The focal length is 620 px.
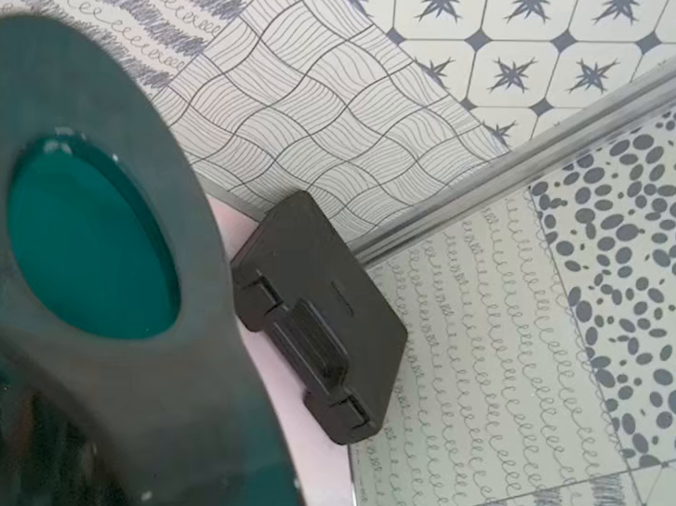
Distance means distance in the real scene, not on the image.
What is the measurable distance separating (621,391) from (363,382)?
0.246 metres

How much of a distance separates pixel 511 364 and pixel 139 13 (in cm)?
53.7

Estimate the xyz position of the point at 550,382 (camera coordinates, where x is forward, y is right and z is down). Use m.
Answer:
(0.730, 0.212, 0.126)

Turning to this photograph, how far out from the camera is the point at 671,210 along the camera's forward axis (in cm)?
71.6

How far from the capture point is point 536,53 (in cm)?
70.2

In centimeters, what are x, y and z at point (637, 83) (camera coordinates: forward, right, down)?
(75.9, 31.2, -17.5)

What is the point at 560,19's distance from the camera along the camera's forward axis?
671mm

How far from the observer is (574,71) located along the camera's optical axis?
73.4 cm

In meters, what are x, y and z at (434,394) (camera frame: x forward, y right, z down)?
(0.811, 0.107, 0.159)

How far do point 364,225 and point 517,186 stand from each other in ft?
0.659

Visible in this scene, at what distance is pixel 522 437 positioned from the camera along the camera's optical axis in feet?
2.384

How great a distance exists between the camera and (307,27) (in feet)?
2.039

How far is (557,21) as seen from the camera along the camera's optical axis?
673mm

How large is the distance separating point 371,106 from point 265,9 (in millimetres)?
177

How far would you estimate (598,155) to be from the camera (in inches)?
31.09

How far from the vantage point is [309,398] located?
0.722m

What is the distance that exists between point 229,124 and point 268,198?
0.142 metres
